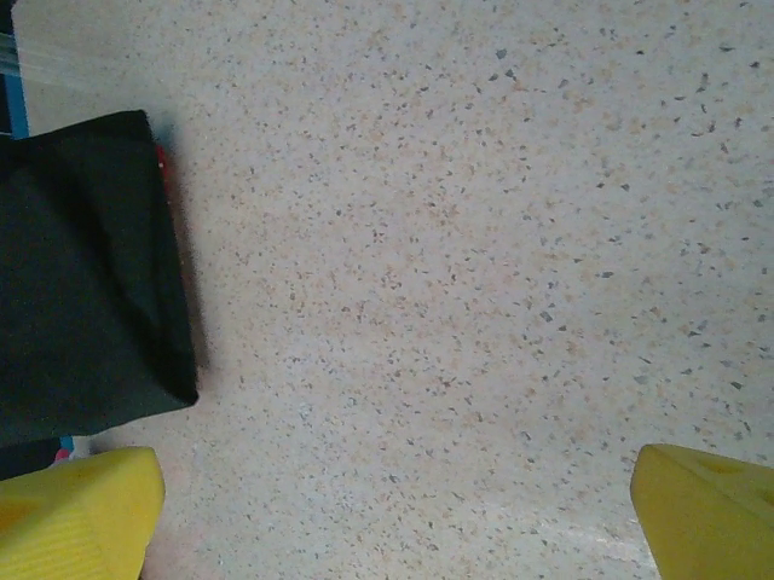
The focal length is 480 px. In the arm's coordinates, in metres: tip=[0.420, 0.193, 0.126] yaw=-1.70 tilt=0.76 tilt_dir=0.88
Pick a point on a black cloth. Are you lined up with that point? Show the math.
Black cloth: at (98, 351)
Where the gripper would land if lowered vertically: (579, 363)
Gap right in the image ≈ -0.305 m
Gap up in the image ≈ -0.021 m (as if seen from straight overhead; perspective puts the point's pixel above the landing spot)
Image right, in the arm's axes = (cos(yaw), sin(yaw)) = (cos(-1.70), sin(-1.70)) = (-0.129, -0.992)
Image up, in the arm's axes = (-sin(yaw), cos(yaw)) = (0.992, -0.129)
Move = gap right * image right + gap up * image up = -0.305 * (-0.129, -0.992) + (-0.021) * (0.992, -0.129) = (0.019, 0.305) m
New position = tip + move = (0.420, 0.193) + (0.019, 0.305) = (0.439, 0.498) m
Length of the move = sqrt(0.019^2 + 0.305^2) = 0.306 m
Lined up (within 0.02 m)? 0.306 >= 0.02, so no
